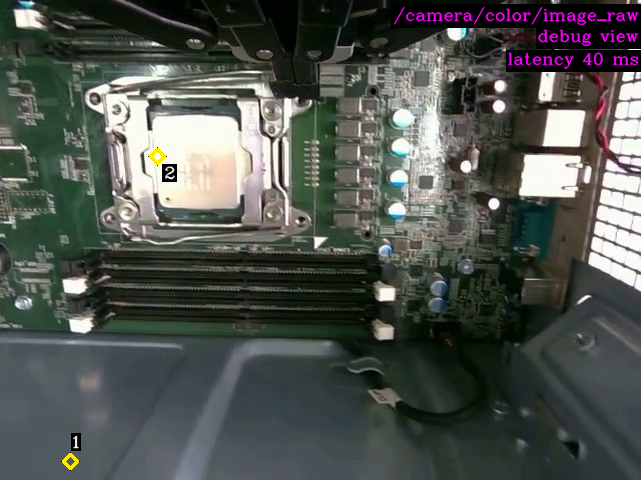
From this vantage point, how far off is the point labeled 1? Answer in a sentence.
From where the picture was taken, the point labeled 1 is about 5.2in away.

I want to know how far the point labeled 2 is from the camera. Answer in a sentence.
From the viewpoint of this photo, the point labeled 2 is 7.1in away.

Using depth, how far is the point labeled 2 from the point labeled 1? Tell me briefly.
Straight-line distance, the point labeled 2 to the point labeled 1: 4.8in.

